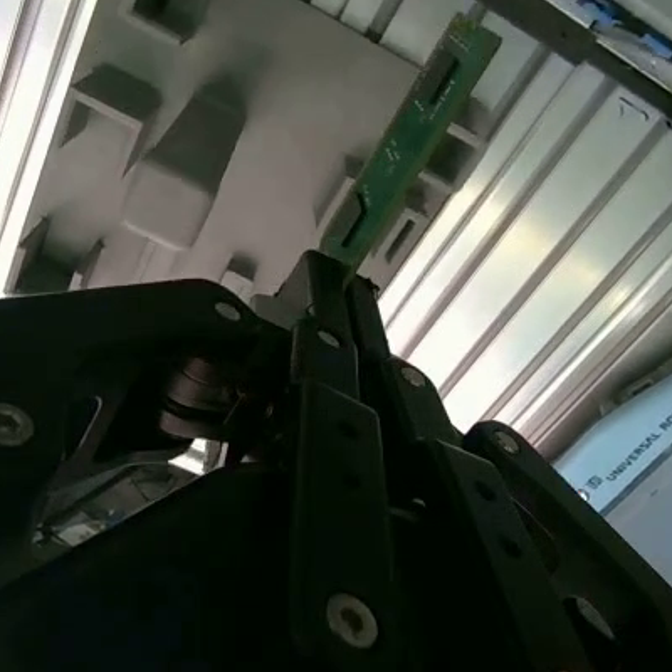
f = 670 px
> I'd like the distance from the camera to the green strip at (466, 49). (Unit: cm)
15.8 cm
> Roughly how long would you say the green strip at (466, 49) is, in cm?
6.4 cm
